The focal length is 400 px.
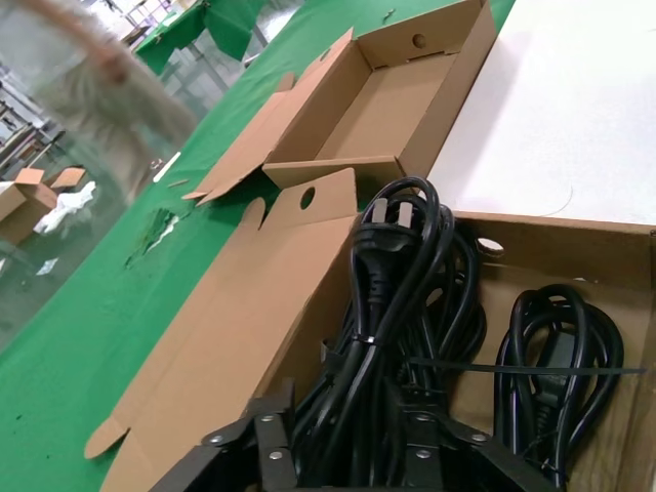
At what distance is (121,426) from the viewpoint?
375 mm

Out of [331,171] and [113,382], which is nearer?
[331,171]

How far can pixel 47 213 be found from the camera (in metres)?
3.758

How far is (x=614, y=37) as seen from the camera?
360 millimetres

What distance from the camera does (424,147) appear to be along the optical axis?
1.193 feet

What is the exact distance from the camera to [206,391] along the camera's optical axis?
0.994 ft

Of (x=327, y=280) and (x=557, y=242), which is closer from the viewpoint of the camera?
(x=557, y=242)

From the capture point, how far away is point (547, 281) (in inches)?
9.91

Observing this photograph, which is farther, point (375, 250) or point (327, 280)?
point (327, 280)

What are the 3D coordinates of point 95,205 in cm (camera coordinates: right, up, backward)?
(-196.4, 33.0, -341.6)

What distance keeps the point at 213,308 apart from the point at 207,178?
0.303m

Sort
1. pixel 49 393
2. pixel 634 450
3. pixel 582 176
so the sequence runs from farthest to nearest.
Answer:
pixel 49 393, pixel 582 176, pixel 634 450

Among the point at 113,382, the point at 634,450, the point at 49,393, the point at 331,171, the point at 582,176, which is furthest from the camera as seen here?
the point at 49,393

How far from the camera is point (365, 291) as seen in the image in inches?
7.43

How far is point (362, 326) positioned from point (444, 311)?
0.271 ft

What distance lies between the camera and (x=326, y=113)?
516 millimetres

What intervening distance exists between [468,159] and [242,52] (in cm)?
239.6

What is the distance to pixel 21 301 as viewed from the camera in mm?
2949

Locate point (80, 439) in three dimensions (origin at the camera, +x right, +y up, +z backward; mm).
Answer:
(-252, -201, -409)

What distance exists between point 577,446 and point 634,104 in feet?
0.857

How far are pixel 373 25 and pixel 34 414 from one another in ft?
2.460

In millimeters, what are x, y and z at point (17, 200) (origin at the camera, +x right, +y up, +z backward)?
(-2765, 393, -3576)

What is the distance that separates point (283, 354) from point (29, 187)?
435.7 cm
